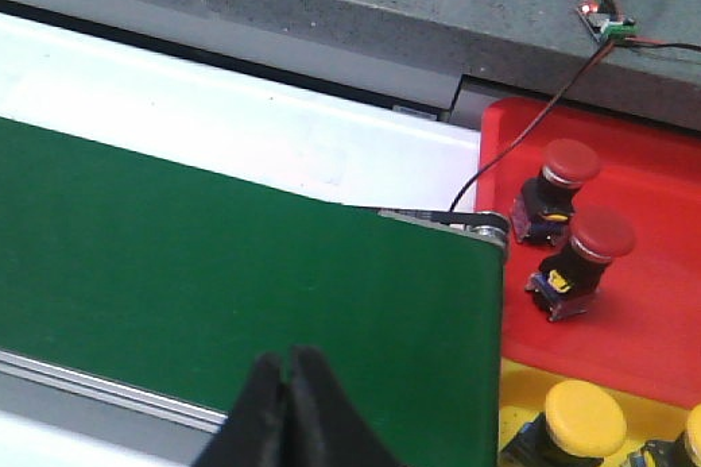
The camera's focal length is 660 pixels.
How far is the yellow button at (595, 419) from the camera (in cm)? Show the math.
Physical span ≈ 3.6 cm
Edge pixels: (546, 419), (624, 419)
Span in pixels = 624 − 546 = 78 px
Depth = focal length × physical span ÷ span in pixels = 660 × 3.6 ÷ 78 = 30.5 cm
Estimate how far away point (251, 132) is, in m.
0.536
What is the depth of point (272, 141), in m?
0.533
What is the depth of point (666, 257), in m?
0.485
